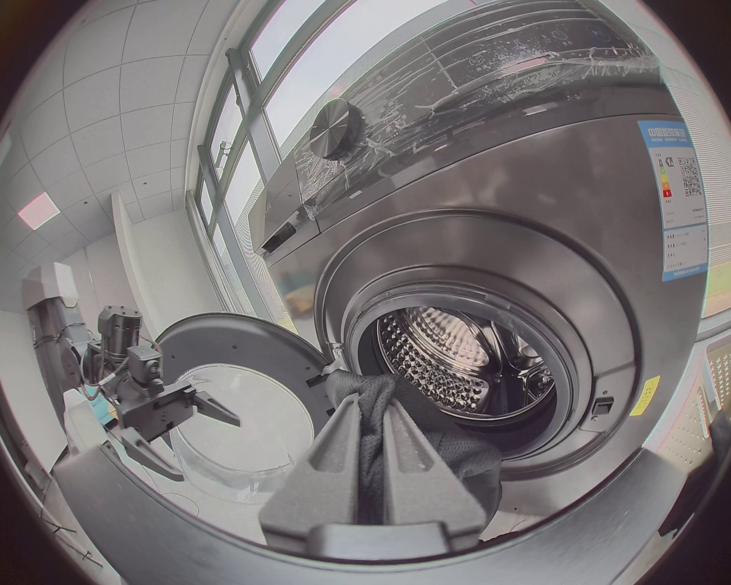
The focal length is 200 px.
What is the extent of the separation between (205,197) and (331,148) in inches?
146.93

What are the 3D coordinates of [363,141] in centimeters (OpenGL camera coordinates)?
(-0.2, 12.8, -14.4)

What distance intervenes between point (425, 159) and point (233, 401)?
0.440 meters

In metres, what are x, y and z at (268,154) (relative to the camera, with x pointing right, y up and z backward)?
(-0.677, 0.949, -1.112)

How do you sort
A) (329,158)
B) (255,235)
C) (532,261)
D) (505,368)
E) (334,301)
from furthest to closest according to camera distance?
(505,368)
(255,235)
(334,301)
(329,158)
(532,261)

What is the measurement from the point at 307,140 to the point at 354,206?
110 millimetres

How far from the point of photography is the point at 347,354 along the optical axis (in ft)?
1.080

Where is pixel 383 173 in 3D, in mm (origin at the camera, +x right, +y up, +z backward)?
(15, 100, -152)

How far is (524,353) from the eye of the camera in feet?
1.362

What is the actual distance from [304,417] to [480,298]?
0.360 meters

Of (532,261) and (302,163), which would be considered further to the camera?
(302,163)

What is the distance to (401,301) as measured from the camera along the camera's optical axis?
20.9cm

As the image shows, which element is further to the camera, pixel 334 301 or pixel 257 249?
pixel 257 249

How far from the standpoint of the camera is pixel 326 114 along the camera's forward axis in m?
0.149

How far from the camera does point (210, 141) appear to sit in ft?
5.657

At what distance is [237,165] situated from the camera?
160.0cm

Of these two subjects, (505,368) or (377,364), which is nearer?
(377,364)

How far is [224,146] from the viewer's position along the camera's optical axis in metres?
1.442

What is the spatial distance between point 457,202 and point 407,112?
7.8 centimetres

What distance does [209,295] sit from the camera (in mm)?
3082

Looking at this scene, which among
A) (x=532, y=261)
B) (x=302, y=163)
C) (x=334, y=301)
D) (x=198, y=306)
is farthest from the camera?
(x=198, y=306)

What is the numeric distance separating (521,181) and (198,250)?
4.358m

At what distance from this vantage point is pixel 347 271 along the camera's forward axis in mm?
243
